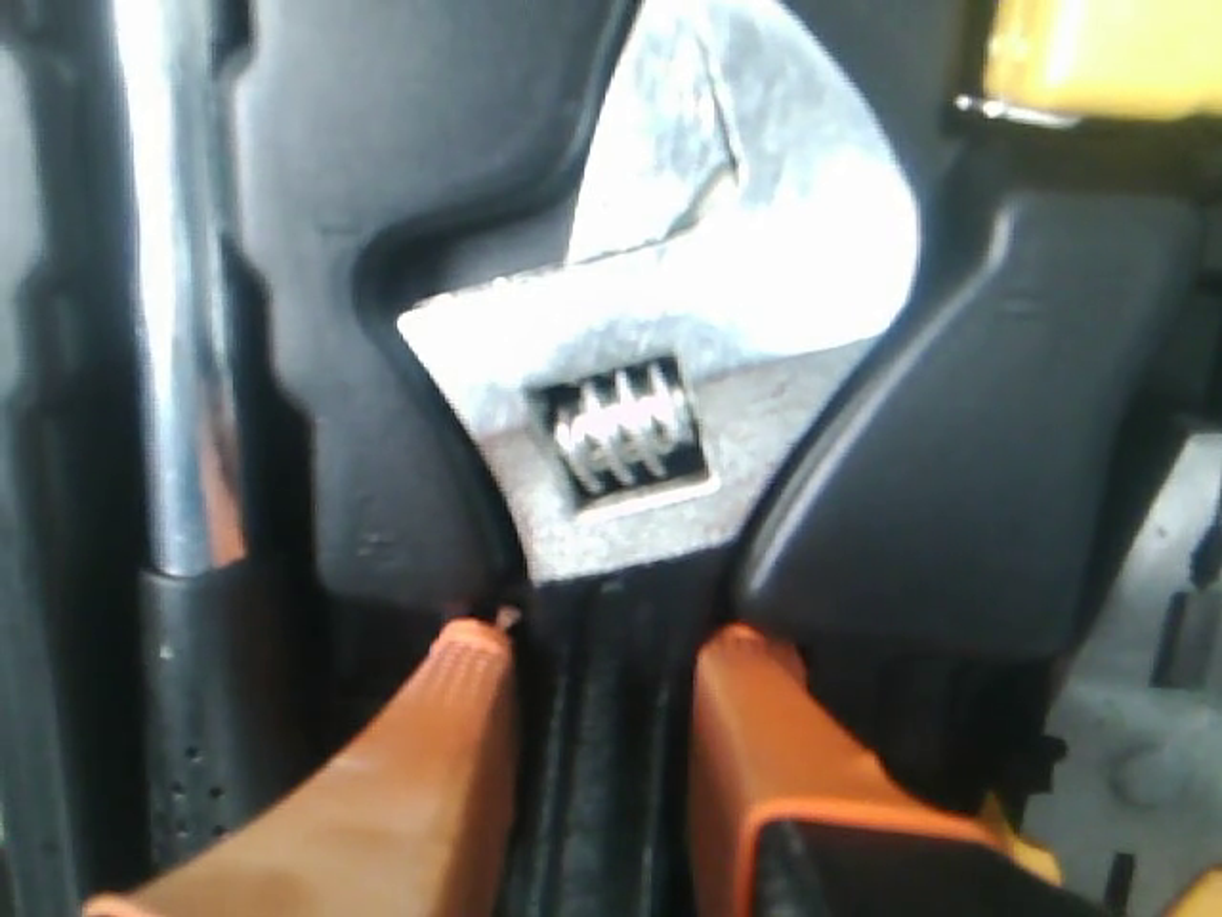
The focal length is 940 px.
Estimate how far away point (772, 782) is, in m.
0.08
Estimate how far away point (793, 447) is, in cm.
9.6
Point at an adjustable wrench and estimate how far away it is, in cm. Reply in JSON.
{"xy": [650, 365], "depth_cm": 9.4}
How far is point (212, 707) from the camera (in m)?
0.11
